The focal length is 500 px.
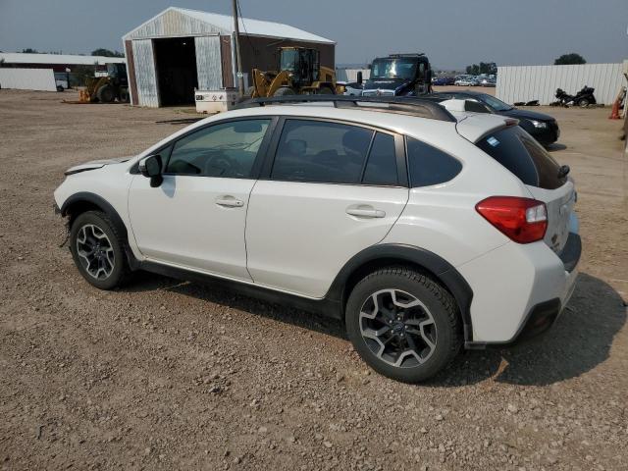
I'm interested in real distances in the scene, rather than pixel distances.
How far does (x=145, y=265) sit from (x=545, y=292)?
9.91 feet

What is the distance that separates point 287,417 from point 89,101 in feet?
123

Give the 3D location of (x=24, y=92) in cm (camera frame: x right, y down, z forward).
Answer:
(-2947, -1451, 5112)

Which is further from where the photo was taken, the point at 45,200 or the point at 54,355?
the point at 45,200

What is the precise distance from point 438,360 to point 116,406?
189 centimetres

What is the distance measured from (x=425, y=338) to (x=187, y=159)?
2.21m

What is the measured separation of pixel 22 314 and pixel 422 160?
3.40 meters

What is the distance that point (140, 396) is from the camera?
302 centimetres

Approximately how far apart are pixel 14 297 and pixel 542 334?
4.20 m

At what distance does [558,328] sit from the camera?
3.74 meters

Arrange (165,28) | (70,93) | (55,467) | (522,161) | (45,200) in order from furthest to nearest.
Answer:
(70,93)
(165,28)
(45,200)
(522,161)
(55,467)

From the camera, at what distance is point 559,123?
63.3ft

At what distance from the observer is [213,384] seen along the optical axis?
10.3 feet

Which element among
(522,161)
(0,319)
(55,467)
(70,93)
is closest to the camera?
(55,467)

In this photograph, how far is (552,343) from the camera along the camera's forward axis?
3527mm

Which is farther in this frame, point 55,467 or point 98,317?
point 98,317

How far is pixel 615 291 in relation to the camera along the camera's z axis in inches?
171

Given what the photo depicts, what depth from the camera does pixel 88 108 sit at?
31016 mm

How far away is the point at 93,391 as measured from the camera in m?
3.07

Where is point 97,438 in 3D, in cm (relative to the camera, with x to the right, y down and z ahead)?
(-115, 108, 268)

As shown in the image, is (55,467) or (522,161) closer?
(55,467)

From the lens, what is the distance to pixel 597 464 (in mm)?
2447

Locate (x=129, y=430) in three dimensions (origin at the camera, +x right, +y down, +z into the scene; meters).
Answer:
(-1.01, 1.06, 2.74)
